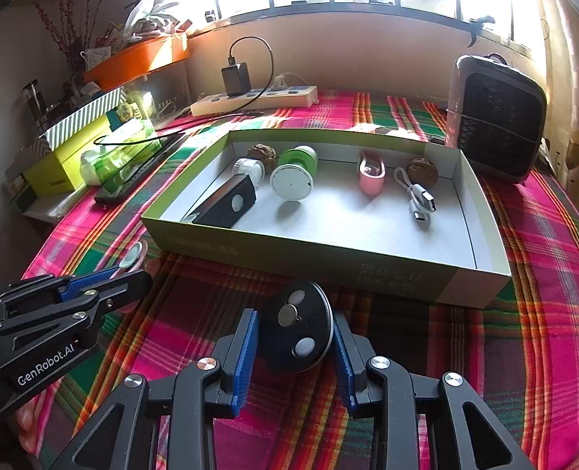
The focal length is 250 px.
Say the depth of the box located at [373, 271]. 4.9 inches
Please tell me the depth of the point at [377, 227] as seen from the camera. 6.9 inches
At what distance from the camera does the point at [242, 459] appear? 3.2 inches
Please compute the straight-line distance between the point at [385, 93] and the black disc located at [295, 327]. 21.5 inches
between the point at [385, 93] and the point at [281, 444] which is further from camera the point at [385, 93]
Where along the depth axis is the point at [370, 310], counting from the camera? 5.2 inches
